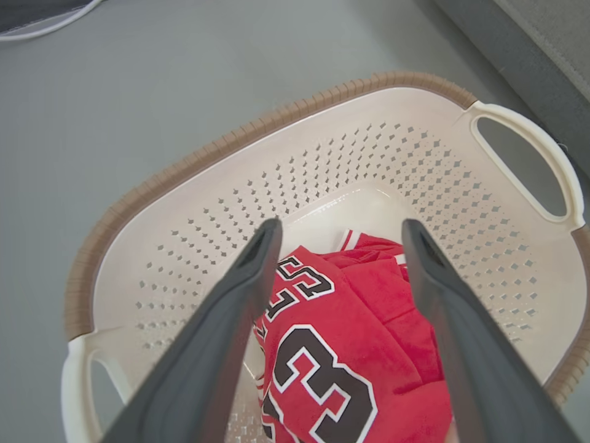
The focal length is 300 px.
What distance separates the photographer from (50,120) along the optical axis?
0.299 metres

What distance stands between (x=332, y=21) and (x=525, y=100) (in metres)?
0.259

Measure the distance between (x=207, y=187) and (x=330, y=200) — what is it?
13.3cm

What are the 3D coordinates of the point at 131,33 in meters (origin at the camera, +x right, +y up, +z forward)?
(-0.174, 0.200, 0.325)

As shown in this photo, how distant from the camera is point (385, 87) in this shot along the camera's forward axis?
0.215 metres

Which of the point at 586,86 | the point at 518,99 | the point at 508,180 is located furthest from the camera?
the point at 518,99

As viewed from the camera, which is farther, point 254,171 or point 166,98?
point 166,98

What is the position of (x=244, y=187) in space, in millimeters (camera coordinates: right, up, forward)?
(-36, 25, 224)

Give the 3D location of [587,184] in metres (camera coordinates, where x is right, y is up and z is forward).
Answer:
(0.349, 0.043, 0.309)

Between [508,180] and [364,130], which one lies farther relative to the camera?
[364,130]

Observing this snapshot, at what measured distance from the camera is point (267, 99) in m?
0.316

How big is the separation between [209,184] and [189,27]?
23.6cm

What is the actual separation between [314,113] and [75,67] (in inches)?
10.61

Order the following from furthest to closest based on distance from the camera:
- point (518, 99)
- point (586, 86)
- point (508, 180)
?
1. point (518, 99)
2. point (586, 86)
3. point (508, 180)

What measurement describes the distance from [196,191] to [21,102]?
0.248m

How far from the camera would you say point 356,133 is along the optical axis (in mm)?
246

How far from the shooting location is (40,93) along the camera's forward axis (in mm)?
306

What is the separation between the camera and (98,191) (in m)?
0.281

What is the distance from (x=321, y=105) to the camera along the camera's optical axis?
20.7 centimetres

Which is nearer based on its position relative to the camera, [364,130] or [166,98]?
[364,130]

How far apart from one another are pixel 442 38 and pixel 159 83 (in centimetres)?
35.6

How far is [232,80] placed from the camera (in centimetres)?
31.8

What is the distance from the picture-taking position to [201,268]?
232mm
